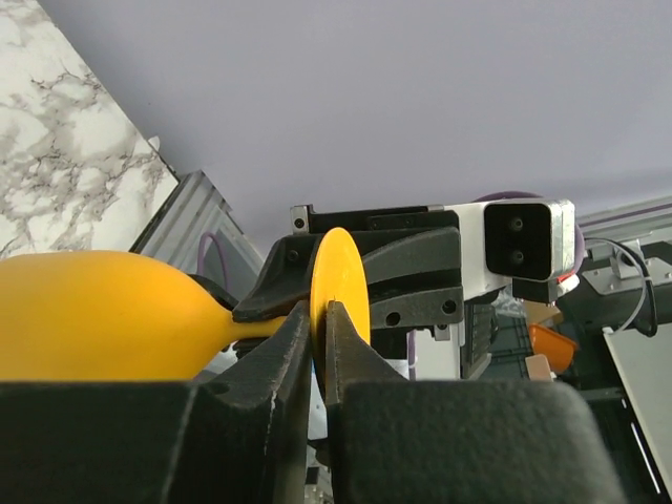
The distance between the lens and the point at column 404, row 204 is 68.5 cm.
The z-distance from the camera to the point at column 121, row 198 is 52.5 cm.
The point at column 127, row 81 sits 57.2 cm from the camera.
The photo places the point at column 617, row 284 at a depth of 61.9 cm.
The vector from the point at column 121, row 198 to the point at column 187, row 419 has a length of 56.5 cm.
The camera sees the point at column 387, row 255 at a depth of 20.6 cm.
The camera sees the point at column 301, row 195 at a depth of 69.7 cm.
